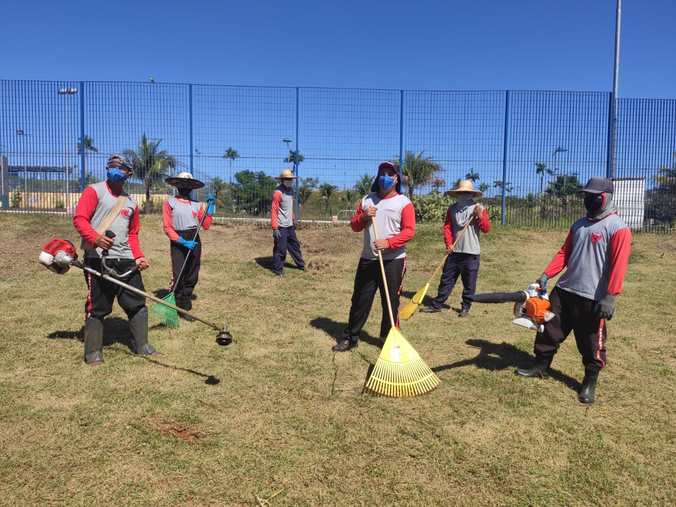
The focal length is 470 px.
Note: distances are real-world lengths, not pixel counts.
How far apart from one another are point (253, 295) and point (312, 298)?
975 millimetres

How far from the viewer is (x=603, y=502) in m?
2.70

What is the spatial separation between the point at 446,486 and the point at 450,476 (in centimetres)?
10

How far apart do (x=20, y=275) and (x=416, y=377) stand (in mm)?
7393

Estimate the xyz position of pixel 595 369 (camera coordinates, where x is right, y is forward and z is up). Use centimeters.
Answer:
(219, 398, -98)

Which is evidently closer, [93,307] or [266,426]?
[266,426]

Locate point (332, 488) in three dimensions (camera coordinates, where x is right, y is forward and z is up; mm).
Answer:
(-31, 2787, -1400)

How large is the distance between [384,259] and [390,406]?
63.6 inches

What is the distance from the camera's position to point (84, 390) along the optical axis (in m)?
3.97

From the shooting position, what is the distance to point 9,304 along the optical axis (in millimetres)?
6527

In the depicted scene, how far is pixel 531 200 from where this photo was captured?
1301 centimetres

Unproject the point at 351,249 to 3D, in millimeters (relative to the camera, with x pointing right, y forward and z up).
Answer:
(322, 11328, 87)

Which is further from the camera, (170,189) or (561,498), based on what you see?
(170,189)

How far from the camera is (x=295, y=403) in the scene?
12.6ft

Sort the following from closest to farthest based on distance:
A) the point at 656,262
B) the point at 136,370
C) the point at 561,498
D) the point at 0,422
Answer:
1. the point at 561,498
2. the point at 0,422
3. the point at 136,370
4. the point at 656,262

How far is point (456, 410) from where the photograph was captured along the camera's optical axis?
3744 mm

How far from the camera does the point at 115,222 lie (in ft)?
14.8

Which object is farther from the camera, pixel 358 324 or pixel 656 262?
pixel 656 262

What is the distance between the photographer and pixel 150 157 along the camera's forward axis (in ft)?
40.6

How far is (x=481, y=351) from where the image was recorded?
5148 mm

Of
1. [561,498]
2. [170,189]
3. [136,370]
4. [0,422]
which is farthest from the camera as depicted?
[170,189]

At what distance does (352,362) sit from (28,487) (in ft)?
9.25

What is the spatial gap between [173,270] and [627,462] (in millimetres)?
5185
